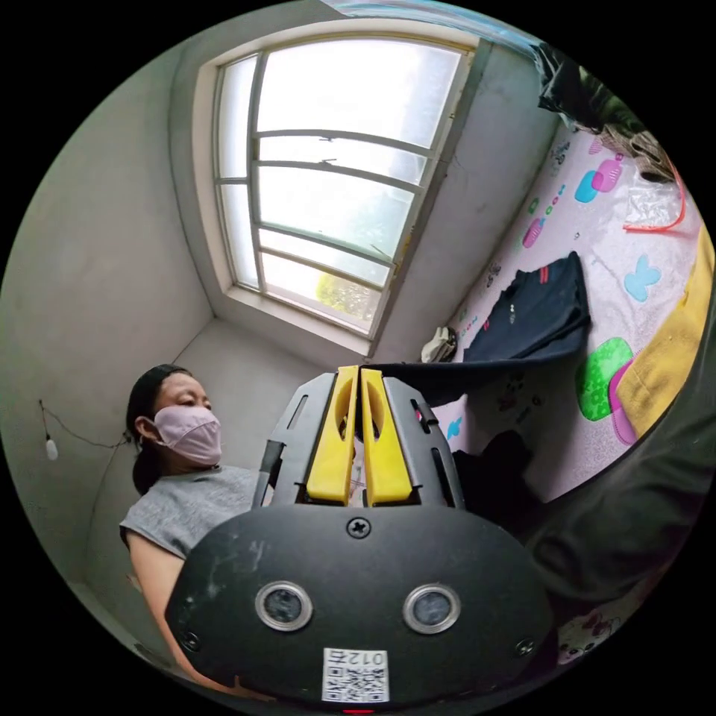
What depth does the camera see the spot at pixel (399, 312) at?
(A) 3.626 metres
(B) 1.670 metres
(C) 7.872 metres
B
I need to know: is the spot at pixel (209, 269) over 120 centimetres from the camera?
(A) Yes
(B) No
A
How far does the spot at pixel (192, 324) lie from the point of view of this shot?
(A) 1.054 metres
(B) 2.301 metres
B
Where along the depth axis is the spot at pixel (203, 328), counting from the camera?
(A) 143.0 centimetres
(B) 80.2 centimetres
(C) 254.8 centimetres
C
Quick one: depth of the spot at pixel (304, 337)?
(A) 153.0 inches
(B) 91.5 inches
B
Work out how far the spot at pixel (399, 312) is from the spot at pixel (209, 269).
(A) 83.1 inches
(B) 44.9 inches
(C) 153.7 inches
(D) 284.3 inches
A
